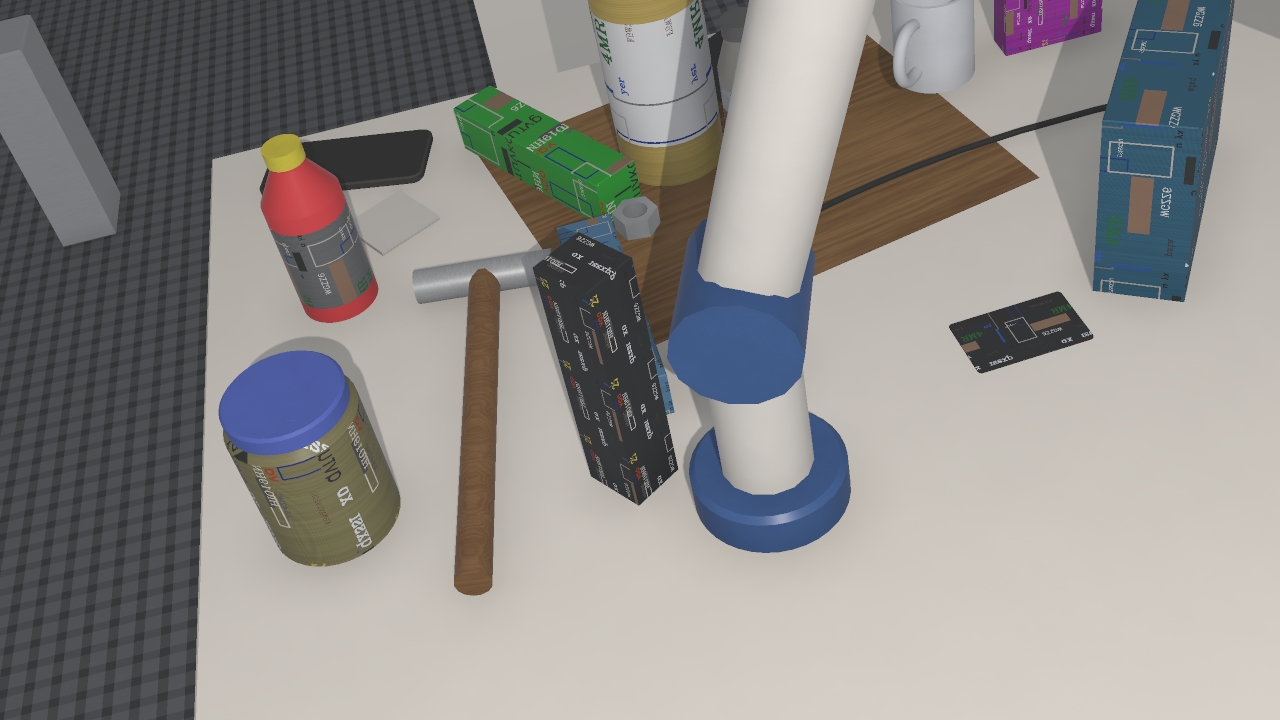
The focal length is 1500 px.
### Depth to the jar at (309, 457), please.
about 36.8 in

### The hammer at (478, 398) — depth?
about 41.9 in

### Give an estimate of the distance between the card at (1020, 332) and the hammer at (478, 398).
about 15.2 in

### Give the range difference of the point at (25, 369) relative to the card at (1020, 332).
about 55.5 in

### Tell me how much more distant the point at (115, 249) is than the point at (821, 111).
about 76.1 in

### What depth does the camera see the point at (737, 196) at?
about 31.0 in

